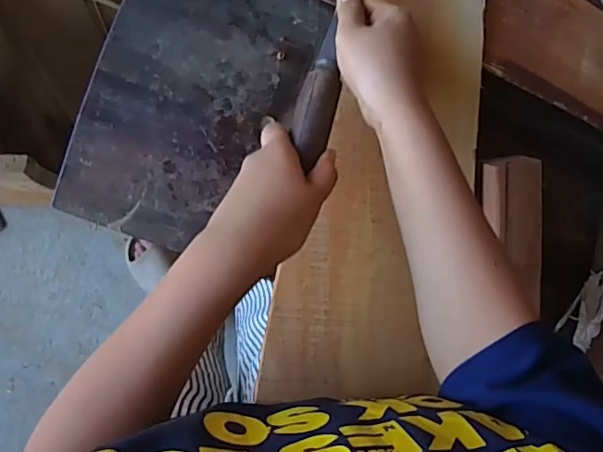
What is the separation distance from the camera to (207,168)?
52.5cm

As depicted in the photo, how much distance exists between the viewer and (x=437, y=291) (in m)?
0.398

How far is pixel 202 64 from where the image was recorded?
0.500m

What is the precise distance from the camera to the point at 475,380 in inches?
14.24

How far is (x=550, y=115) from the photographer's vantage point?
61.5cm

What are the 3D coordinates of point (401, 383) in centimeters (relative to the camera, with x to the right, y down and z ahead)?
(11.0, 17.8, 61.8)

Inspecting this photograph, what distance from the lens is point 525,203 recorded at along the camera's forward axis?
0.548 meters

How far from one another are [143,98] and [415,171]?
25.9 centimetres

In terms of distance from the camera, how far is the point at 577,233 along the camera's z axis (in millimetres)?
635

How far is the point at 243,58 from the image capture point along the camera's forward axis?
507mm

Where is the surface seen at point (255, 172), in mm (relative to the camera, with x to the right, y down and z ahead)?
(-33, -38, 403)

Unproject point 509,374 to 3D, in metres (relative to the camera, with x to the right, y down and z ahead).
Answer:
(0.136, 0.099, 0.349)

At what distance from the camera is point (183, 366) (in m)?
0.353
